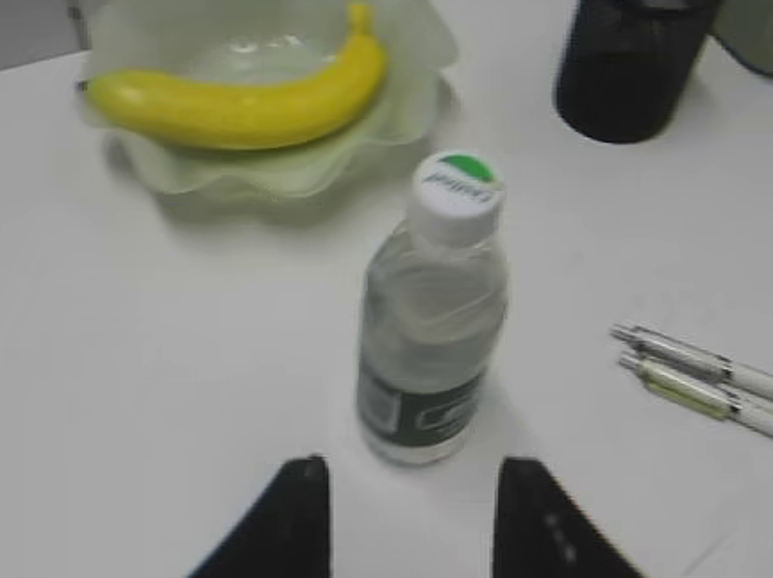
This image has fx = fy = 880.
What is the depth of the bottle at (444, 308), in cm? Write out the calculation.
Actual size ≈ 5.4 cm
Edges: (365, 303), (504, 313)
Size in the image = √((504 - 365)² + (313 - 303)²) = 139 px
Depth = focal length × actual size / size in the image = 880 × 5.4 / 139 = 34.2 cm
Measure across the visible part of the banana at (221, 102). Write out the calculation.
Actual size ≈ 16.3 cm
Edges: (129, 129), (385, 56)
Size in the image = √((385 - 129)² + (129 - 56)²) = 266 px
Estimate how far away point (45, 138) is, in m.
0.534
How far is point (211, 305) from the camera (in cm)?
46.6
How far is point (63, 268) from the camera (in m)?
0.478
